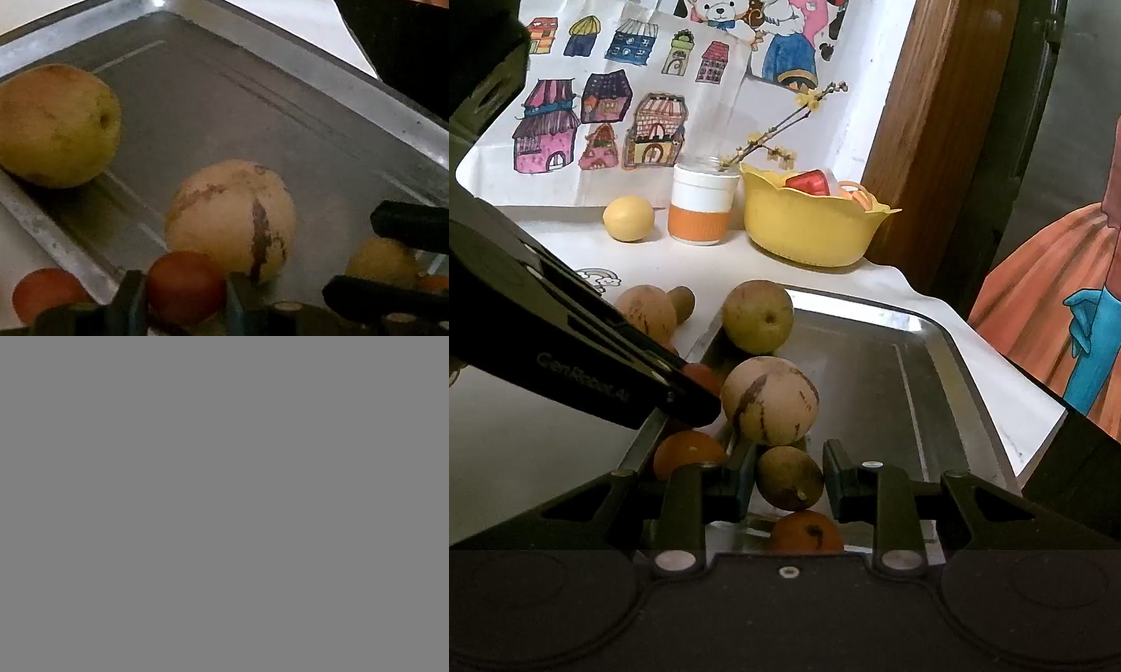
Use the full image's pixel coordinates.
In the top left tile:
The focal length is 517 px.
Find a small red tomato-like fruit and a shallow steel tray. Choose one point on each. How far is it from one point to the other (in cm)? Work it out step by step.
Small red tomato-like fruit: at (186, 287), depth ~ 15.0 cm
Shallow steel tray: at (410, 117), depth ~ 26.3 cm
Gap in the image plane ~ 13.8 cm
Depth gap = 26.3 - 15.0 = 11.3 cm
Straight-line distance = sqrt(gap in the image plane**2 + depth gap**2) = sqrt(13.8**2 + 11.3**2) = 17.8 cm
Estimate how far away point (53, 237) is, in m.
0.187
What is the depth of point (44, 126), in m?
0.189
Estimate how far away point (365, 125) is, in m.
0.273
